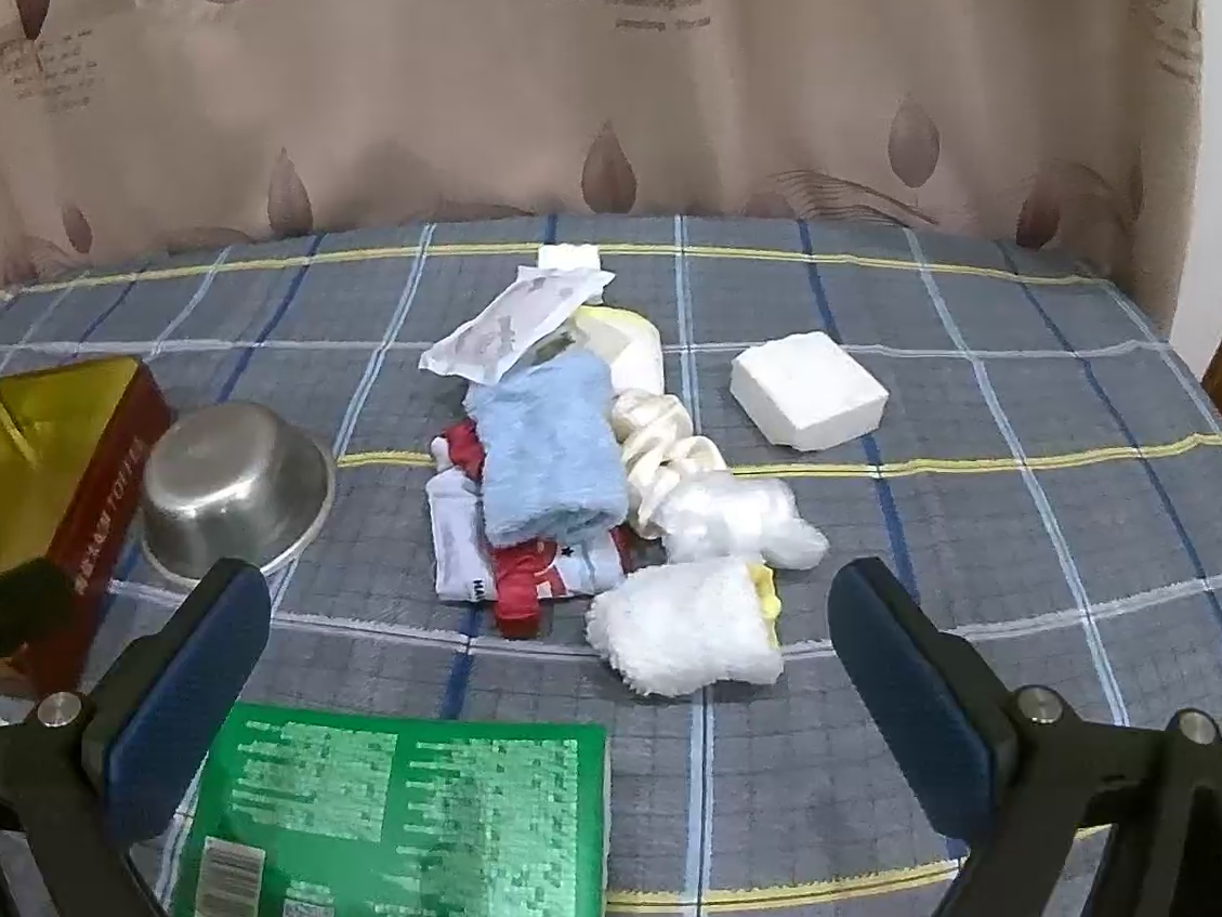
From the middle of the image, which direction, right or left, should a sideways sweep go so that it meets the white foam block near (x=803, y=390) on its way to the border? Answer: right
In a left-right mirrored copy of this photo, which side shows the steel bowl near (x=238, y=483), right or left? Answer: right
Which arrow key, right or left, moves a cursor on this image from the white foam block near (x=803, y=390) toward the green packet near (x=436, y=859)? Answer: left
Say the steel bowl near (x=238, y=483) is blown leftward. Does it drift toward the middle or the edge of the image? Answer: the edge
